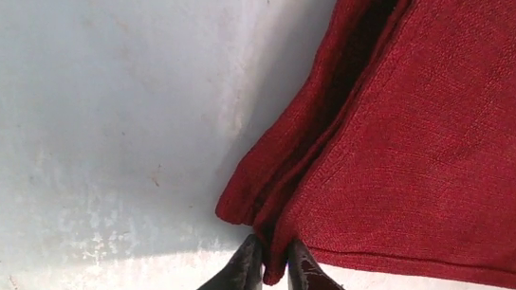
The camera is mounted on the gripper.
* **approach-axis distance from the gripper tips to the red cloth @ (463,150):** 0.037 meters
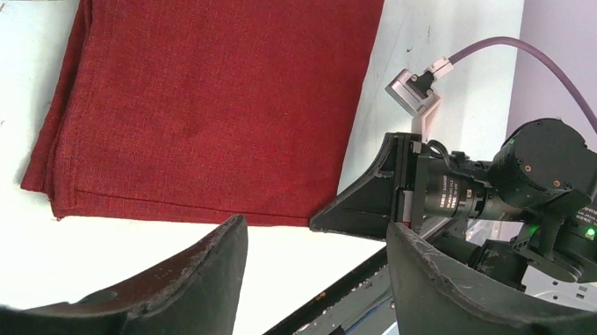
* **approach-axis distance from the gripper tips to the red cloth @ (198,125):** 0.125 meters
